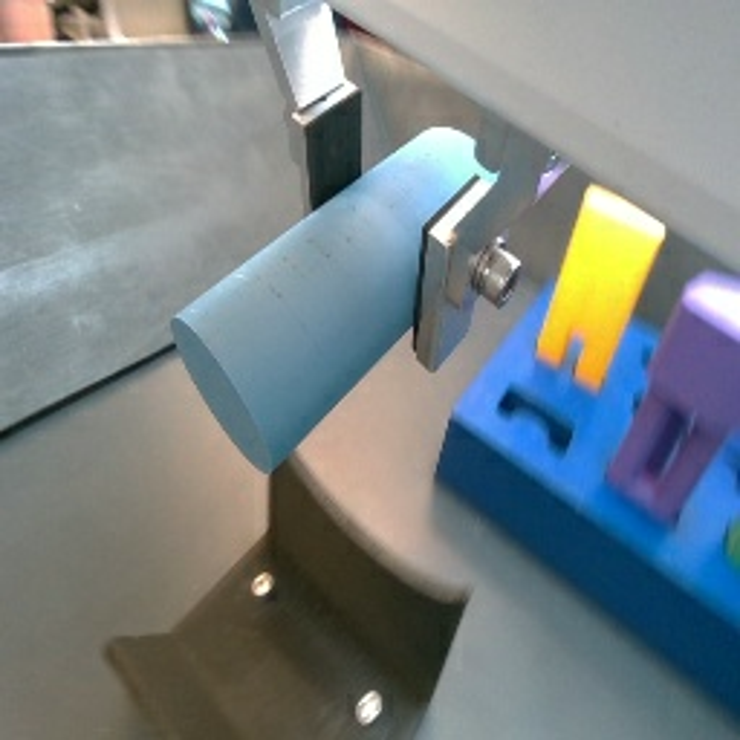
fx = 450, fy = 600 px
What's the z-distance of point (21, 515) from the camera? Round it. The estimated depth of point (21, 515) from the camera is 27 centimeters.
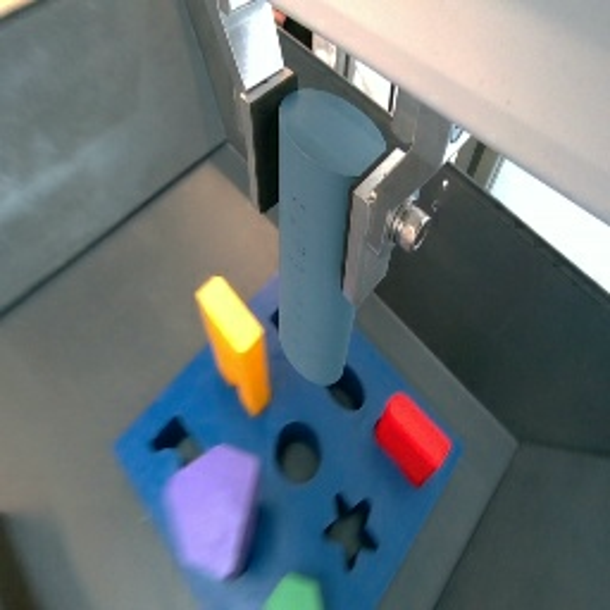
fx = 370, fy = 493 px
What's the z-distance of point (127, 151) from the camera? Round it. The estimated depth of point (127, 151) from the camera is 50 centimeters.
